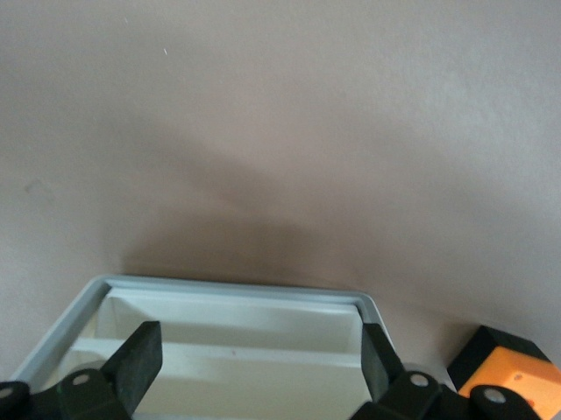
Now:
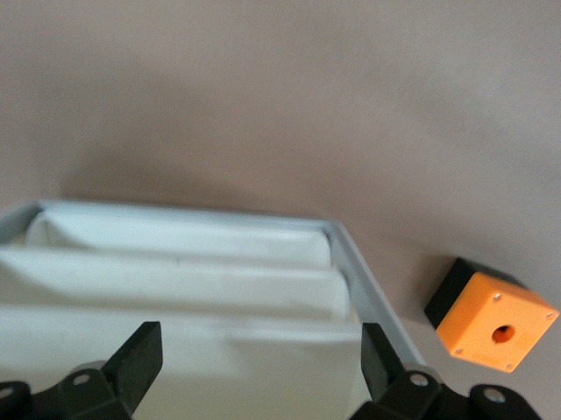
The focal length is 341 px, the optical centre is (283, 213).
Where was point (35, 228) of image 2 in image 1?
[105, 304]
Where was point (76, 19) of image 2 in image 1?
[144, 131]
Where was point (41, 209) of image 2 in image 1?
[110, 287]
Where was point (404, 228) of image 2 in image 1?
[431, 301]
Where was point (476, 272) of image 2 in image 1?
[498, 346]
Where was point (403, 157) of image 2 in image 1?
[433, 242]
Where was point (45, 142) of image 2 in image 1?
[111, 227]
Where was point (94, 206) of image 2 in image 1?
[153, 282]
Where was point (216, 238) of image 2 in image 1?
[260, 313]
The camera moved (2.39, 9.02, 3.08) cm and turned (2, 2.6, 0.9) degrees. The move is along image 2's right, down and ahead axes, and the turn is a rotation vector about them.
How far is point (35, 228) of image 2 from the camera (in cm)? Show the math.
Same point in image 1: (105, 304)
Lens distortion: small
With the camera's turn undone = (105, 304) rotated by (-2, -2.6, -0.9) degrees = (84, 322)
Parallax in y = 322 − 228 = 94 px
Pixels from centre = 322 − 213 = 109 px
Depth = (focal length × move down − pixels from centre × move ahead) ÷ parallax = (341 × 9.02 − 109 × 3.08) ÷ 94 = (3075.82 − 335.72) ÷ 94 = 2740.1 ÷ 94 = 29.1 cm
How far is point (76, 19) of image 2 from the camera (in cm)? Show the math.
Same point in image 1: (144, 131)
Lens distortion: small
With the camera's turn undone = (144, 131) rotated by (-2, -2.6, -0.9) degrees = (126, 144)
Parallax in y = 144 − 19 = 125 px
Pixels from centre = 144 − 213 = -69 px
Depth = (focal length × move down − pixels from centre × move ahead) ÷ parallax = (341 × 9.02 − (-69) × 3.08) ÷ 125 = (3075.82 − (-212.52)) ÷ 125 = 3288.34 ÷ 125 = 26.3 cm
